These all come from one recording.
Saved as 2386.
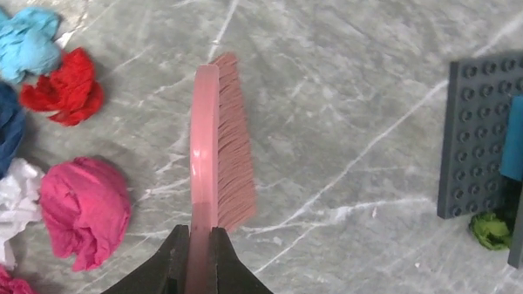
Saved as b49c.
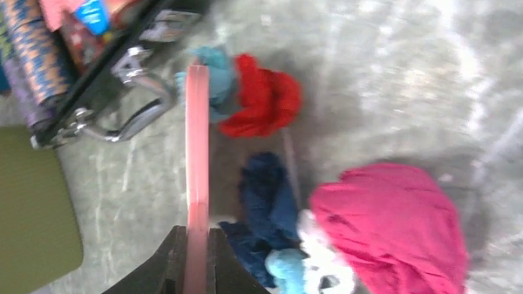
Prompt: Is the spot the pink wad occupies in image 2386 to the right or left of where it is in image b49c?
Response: left

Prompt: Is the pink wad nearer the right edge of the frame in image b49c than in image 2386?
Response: yes

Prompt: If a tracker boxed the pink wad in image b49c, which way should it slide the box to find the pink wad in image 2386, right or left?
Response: left

